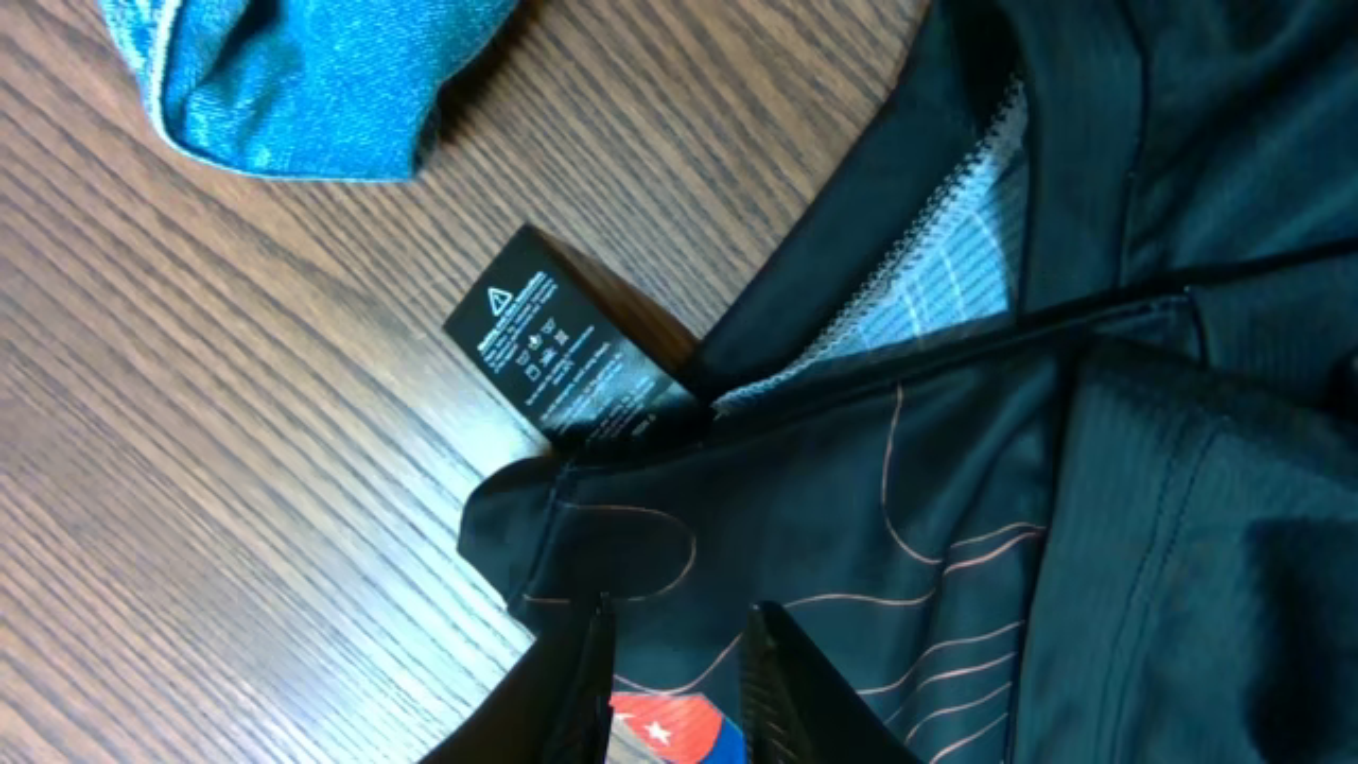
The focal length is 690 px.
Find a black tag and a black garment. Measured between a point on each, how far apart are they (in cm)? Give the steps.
Black tag: at (578, 378), depth ≈ 14.0 cm
Black garment: at (1034, 508), depth ≈ 12.9 cm
Difference in the image plane ≈ 9.1 cm
Depth difference = 14.0 − 12.9 = 1.1 cm
Straight-line distance = √(difference in the image plane² + depth difference²) = √(9.1² + 1.1²) = 9.2 cm
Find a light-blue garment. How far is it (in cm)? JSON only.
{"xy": [289, 83], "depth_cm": 11.6}
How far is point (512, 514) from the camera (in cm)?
13.7
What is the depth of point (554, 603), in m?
0.144
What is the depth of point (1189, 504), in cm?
12.2
